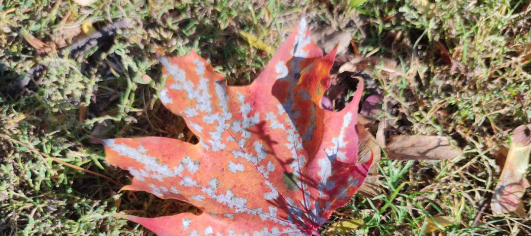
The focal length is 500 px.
width of the small twig at (95, 38) in scene: 0.7 centimeters.
gripper opening for the brown leaf on grass at (420, 148): 1.3 centimeters.
estimated 3D distance, the small twig at (95, 38) to the brown leaf on grass at (420, 148): 19.3 centimeters.
length estimate for the brown leaf on grass at (420, 148): 4.1 centimeters.
